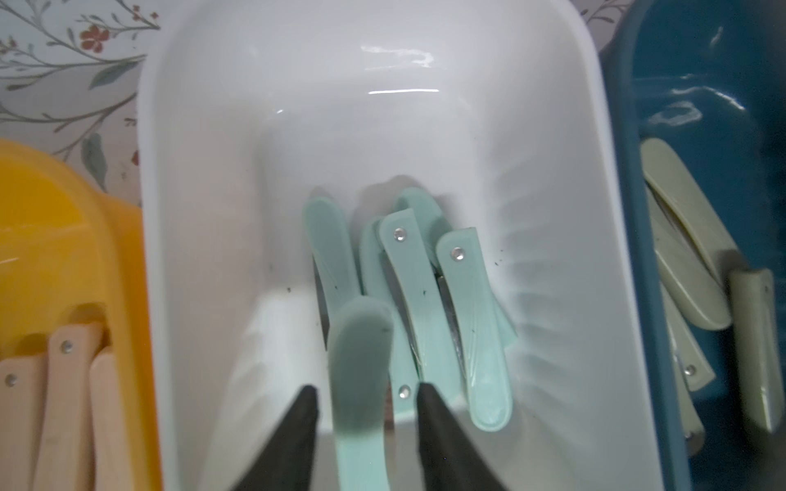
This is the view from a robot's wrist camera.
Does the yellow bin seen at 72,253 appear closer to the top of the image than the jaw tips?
Yes

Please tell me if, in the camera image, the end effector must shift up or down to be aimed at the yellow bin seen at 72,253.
Up

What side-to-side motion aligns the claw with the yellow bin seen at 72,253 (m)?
Left by 0.161 metres

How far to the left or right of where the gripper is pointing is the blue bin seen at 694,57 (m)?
Right by 0.164 metres

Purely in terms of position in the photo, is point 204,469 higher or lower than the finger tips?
Lower

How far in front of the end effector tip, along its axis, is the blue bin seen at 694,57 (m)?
0.104 metres

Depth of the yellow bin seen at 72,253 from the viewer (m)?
0.146 metres

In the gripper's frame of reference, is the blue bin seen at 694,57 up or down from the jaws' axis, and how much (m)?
Up by 0.104 metres

